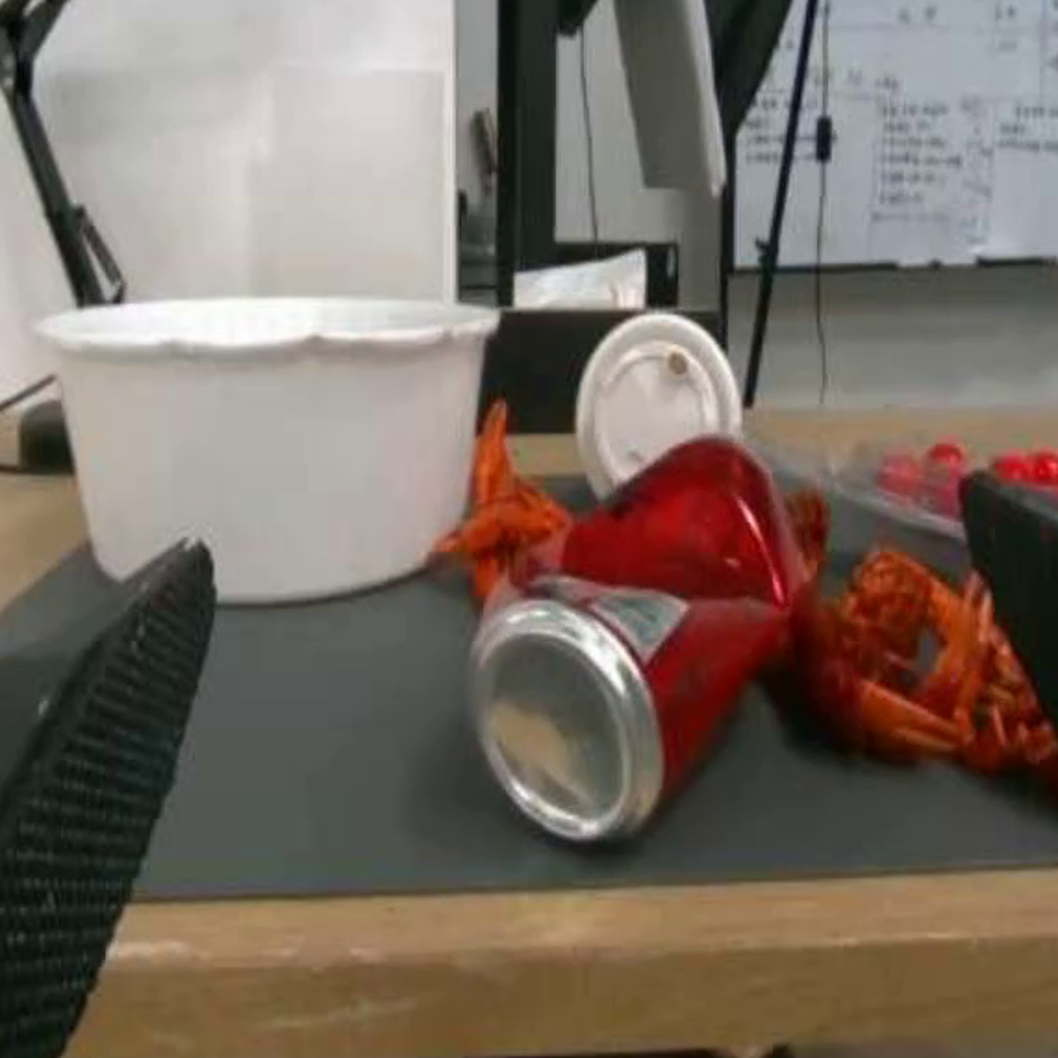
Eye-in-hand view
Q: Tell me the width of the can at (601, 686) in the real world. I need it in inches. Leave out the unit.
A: 2.6
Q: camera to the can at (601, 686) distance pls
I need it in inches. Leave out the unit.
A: 8.1
